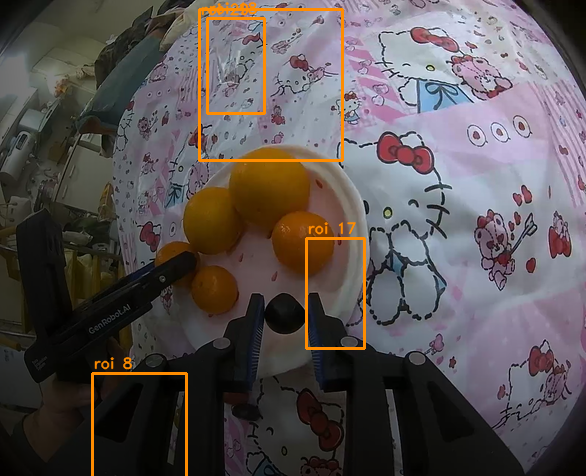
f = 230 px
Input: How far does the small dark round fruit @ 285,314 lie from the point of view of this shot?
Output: about 0.112 m
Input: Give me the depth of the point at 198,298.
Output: about 0.185 m
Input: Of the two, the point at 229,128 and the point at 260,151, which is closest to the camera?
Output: the point at 260,151
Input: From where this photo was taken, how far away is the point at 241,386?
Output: about 0.063 m
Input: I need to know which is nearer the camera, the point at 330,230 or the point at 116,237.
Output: the point at 330,230
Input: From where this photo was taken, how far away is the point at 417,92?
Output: about 0.129 m
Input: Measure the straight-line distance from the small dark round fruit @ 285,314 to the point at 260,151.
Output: about 0.113 m
